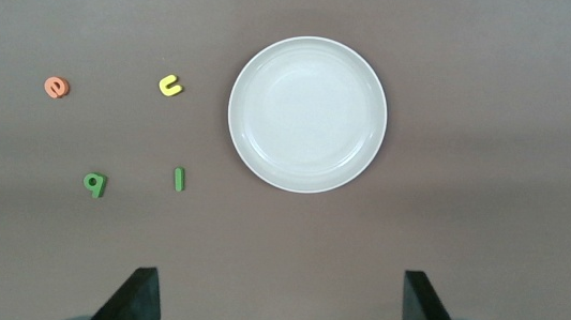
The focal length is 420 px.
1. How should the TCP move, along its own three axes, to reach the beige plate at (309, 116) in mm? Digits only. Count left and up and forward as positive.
-10, 33, 380
